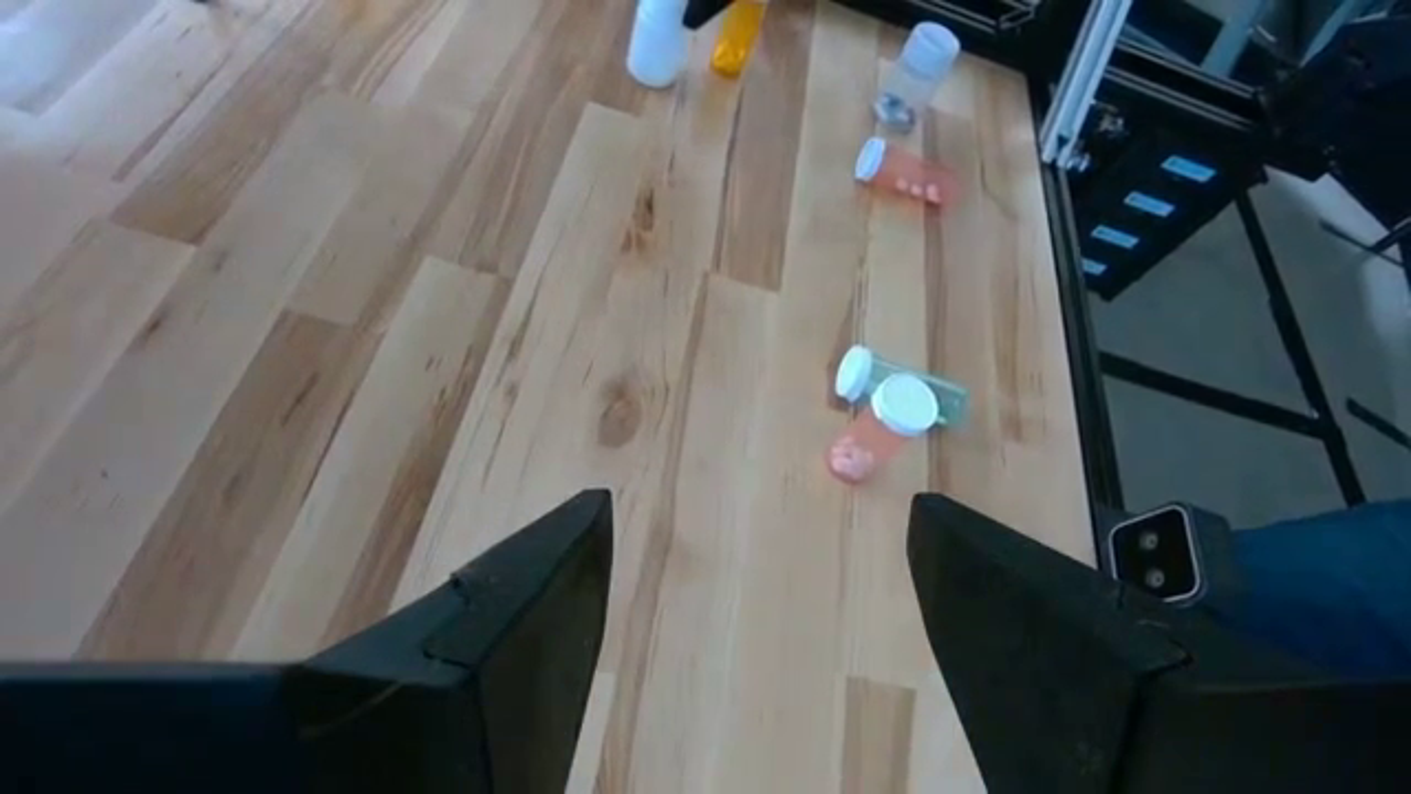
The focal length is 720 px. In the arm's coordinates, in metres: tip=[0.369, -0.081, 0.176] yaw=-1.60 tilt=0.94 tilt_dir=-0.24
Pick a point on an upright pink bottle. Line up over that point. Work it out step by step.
Upright pink bottle: pixel (900, 406)
Where the gripper would land: (603, 715)
Error right in the picture ≈ 0.106 m
Error up in the picture ≈ 0.113 m
Picture right, in the arm's axes = (cos(yaw), sin(yaw)) = (cos(-1.60), sin(-1.60)) = (-0.029, -1.000)
Picture up, in the arm's axes = (-sin(yaw), cos(yaw)) = (1.000, -0.029)
Move = error right · picture right + error up · picture up = 0.106 · (-0.029, -1.000) + 0.113 · (1.000, -0.029) = (0.110, -0.109) m
New position = tip + move = (0.369, -0.081) + (0.110, -0.109) = (0.479, -0.190) m
Distance to move = √(0.110² + (-0.109)²) = 0.155 m
Already lined up (within 0.02 m)? 0.155 ≥ 0.02, so no
